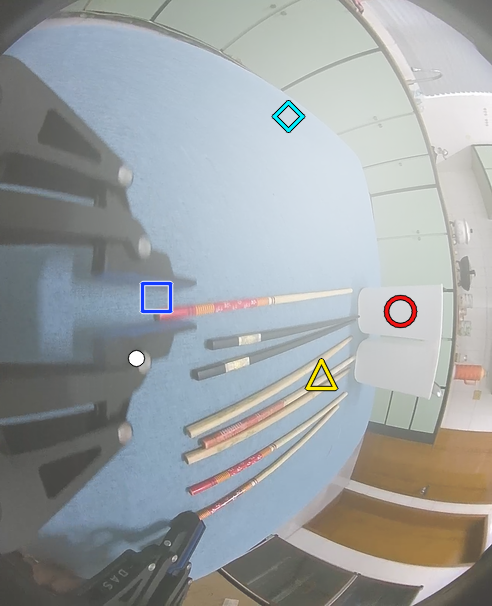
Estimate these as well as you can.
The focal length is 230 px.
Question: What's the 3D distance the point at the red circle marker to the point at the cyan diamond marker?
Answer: 273 mm

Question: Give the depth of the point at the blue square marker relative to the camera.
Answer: 118 mm

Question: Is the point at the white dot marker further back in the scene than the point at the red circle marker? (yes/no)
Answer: no

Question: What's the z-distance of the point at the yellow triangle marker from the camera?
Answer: 233 mm

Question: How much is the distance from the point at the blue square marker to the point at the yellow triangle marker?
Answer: 192 mm

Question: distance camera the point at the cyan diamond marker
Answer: 202 mm

